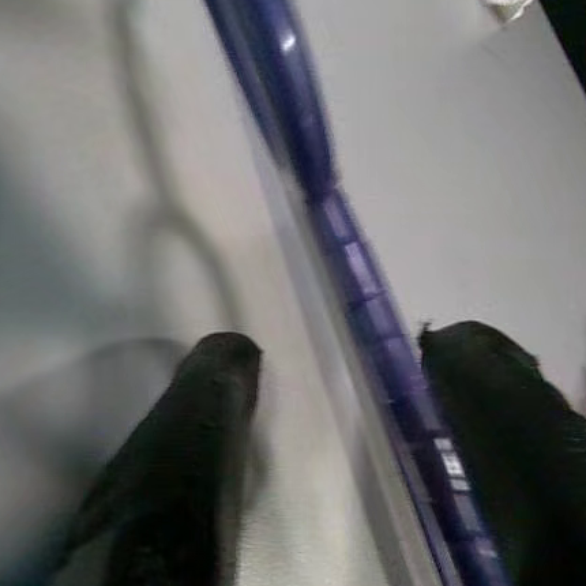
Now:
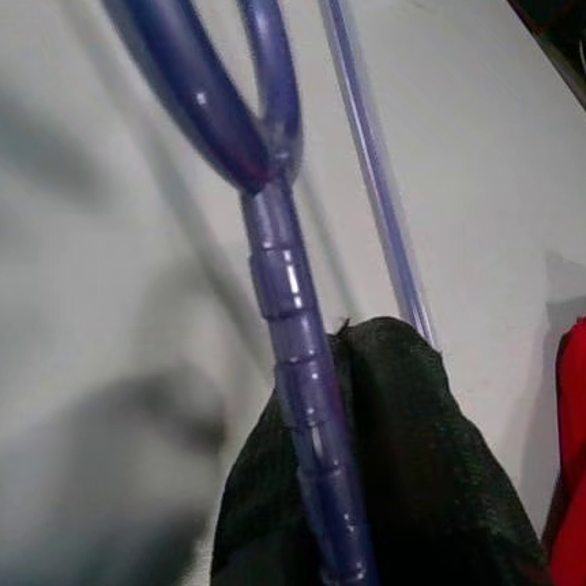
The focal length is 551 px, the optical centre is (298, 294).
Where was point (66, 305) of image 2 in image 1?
[183, 314]
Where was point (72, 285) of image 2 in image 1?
[190, 294]
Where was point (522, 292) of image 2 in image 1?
[563, 354]
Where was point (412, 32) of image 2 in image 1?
[485, 79]
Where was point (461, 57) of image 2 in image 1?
[525, 111]
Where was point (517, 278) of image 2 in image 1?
[559, 340]
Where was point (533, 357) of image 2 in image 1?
hidden
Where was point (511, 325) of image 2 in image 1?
hidden
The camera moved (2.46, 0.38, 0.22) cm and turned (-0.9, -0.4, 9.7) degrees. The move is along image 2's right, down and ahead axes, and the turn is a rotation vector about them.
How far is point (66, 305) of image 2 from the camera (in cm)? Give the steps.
Match in image 1: (183, 314)
Lens distortion: small
With the camera's turn undone = (183, 314) rotated by (0.9, 0.4, -9.7) degrees = (191, 324)
Parallax in x = 191 - 66 = 125 px
Pixels from centre = 191 - 298 = -107 px
Depth = (focal length * move right - pixels from centre * move ahead) / parallax = (551 * 2.46 - (-107) * 0.22) / 125 = (1355.46 - (-23.54)) / 125 = 1379 / 125 = 11.0 cm
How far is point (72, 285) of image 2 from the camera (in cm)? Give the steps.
Match in image 1: (190, 294)
Lens distortion: small
With the camera's turn undone = (190, 294) rotated by (0.9, 0.4, -9.7) degrees = (195, 303)
Parallax in x = 195 - 72 = 123 px
Pixels from centre = 195 - 298 = -103 px
Depth = (focal length * move right - pixels from centre * move ahead) / parallax = (551 * 2.46 - (-103) * 0.22) / 123 = (1355.46 - (-22.66)) / 123 = 1378.12 / 123 = 11.2 cm
